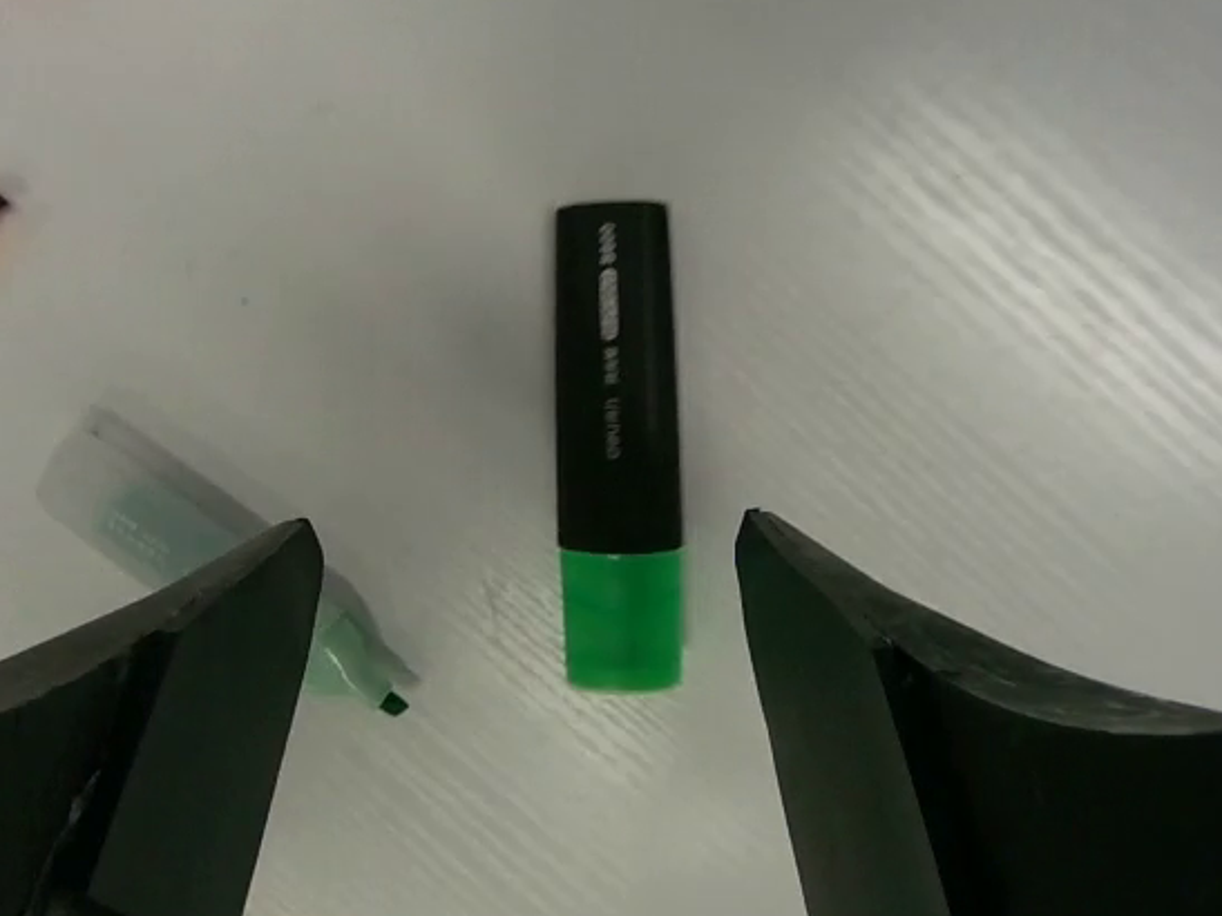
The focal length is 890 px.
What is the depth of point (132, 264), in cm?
20.4
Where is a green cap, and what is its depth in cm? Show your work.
Location: (622, 597)
Edges: (566, 621), (682, 621)
Span in the image = 682 − 566 = 116 px
Physical span ≈ 2.5 cm
Distance from the camera = focal length × physical span ÷ span in the image = 890 × 2.5 ÷ 116 = 19.2 cm
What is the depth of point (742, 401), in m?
0.19
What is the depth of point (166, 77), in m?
0.20
